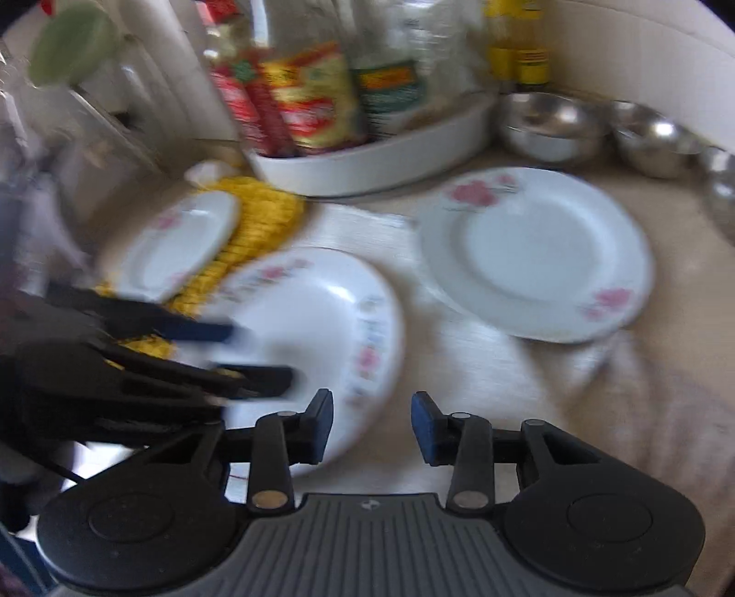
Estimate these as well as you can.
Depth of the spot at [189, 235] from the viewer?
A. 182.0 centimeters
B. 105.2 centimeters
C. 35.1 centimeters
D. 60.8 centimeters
C.
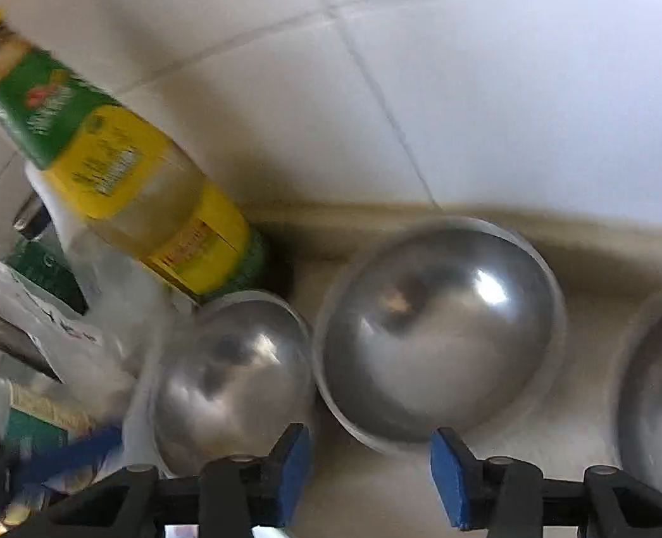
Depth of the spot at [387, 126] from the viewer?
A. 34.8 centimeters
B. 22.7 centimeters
B.
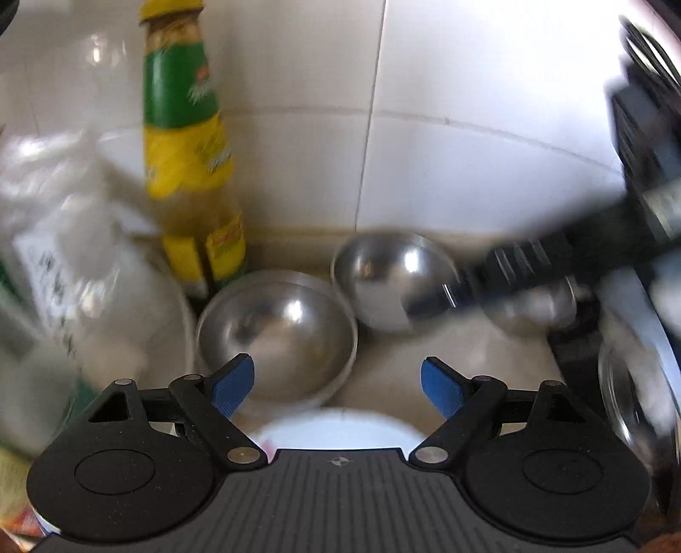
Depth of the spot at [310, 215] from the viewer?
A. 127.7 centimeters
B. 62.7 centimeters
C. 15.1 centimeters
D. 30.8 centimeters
D.
